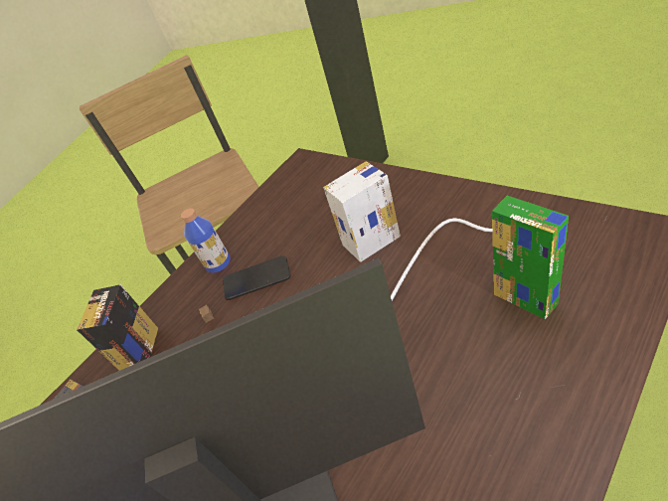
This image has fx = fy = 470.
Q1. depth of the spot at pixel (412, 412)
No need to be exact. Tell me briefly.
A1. 574mm or so.

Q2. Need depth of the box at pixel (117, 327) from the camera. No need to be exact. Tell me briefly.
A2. Close to 833mm.

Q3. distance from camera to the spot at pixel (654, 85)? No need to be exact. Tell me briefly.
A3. I'd say 2220mm.

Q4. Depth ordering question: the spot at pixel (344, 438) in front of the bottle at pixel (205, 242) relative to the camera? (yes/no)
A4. Yes

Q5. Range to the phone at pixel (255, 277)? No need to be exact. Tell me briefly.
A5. 991mm or so.

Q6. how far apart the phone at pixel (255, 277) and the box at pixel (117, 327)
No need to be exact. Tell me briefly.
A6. Estimated: 291mm.

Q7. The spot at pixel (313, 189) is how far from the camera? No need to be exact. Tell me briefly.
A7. About 1169mm from the camera.

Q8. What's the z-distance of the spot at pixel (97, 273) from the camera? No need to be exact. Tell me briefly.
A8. Depth: 2292mm.

